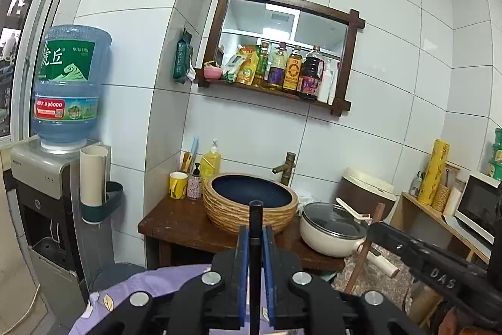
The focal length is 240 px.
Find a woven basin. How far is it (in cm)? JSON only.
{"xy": [223, 201], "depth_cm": 78.9}
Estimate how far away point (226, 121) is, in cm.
112.0
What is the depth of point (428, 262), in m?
0.113
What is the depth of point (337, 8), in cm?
93.1
